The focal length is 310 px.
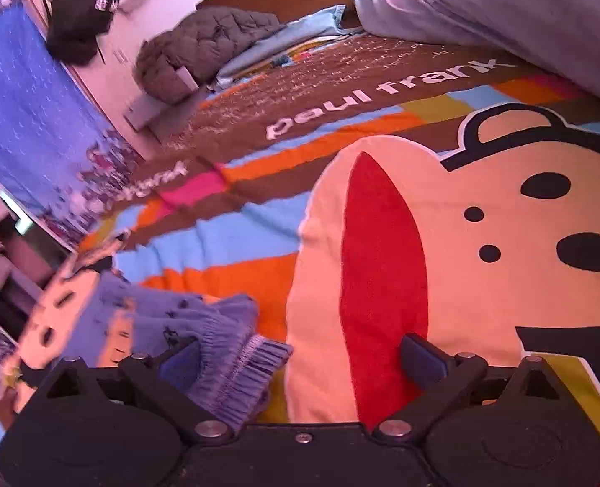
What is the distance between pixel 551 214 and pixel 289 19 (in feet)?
5.626

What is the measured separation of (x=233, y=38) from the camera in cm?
125.9

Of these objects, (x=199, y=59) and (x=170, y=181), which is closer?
(x=170, y=181)

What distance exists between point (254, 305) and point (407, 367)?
115 mm

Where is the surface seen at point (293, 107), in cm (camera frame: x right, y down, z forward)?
(-1.3, -25.8, 55.5)

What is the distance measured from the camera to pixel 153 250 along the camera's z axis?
14.38 inches

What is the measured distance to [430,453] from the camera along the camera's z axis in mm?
44

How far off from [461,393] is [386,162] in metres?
0.247

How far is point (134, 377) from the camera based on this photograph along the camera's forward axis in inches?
2.78

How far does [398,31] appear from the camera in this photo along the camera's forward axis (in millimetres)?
646

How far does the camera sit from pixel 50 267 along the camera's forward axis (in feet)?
3.047

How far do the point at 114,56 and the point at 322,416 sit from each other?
192.2 centimetres

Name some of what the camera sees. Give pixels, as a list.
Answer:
- patterned curtain (28, 113)

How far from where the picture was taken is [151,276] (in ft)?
1.042

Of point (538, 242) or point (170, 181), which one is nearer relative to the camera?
point (538, 242)

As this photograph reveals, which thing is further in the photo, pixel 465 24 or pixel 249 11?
pixel 249 11

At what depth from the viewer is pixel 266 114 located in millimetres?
599

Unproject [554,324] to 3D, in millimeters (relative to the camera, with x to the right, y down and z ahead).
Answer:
(126, 38, 113)
